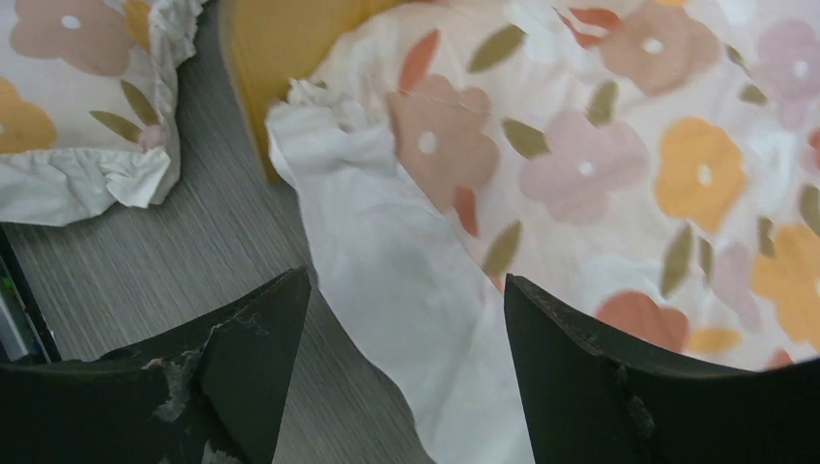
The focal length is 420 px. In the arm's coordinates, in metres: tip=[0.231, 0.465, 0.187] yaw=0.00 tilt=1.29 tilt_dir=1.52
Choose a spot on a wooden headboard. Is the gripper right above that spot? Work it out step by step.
Wooden headboard: pixel (278, 33)
Spot straight below the gripper: (382, 324)
Error right in the image ≈ -0.062 m
Error up in the image ≈ 0.132 m
Image right, in the arm's axes = (cos(yaw), sin(yaw)) = (cos(0.00), sin(0.00)) = (1.000, 0.000)
Image up, in the arm's axes = (-sin(yaw), cos(yaw)) = (0.000, 1.000)
Move = error right * image right + error up * image up = -0.062 * (1.000, 0.000) + 0.132 * (0.000, 1.000) = (-0.062, 0.132) m
Target = tip + move = (0.231, 0.465) + (-0.062, 0.132) = (0.169, 0.597) m
Distance to move = sqrt((-0.062)^2 + 0.132^2) = 0.146 m
Lined up (within 0.02 m)? 0.146 >= 0.02, so no
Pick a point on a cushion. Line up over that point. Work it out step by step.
Cushion: pixel (92, 52)
Spot straight below the gripper: (382, 324)
Error right in the image ≈ -0.193 m
Error up in the image ≈ 0.169 m
Image right, in the arm's axes = (cos(yaw), sin(yaw)) = (cos(0.00), sin(0.00)) = (1.000, 0.000)
Image up, in the arm's axes = (-sin(yaw), cos(yaw)) = (0.000, 1.000)
Move = error right * image right + error up * image up = -0.193 * (1.000, 0.000) + 0.169 * (0.000, 1.000) = (-0.193, 0.169) m
Target = tip + move = (0.231, 0.465) + (-0.193, 0.169) = (0.038, 0.634) m
Distance to move = sqrt((-0.193)^2 + 0.169^2) = 0.257 m
Lined up before the move (within 0.02 m)? 0.257 >= 0.02, so no
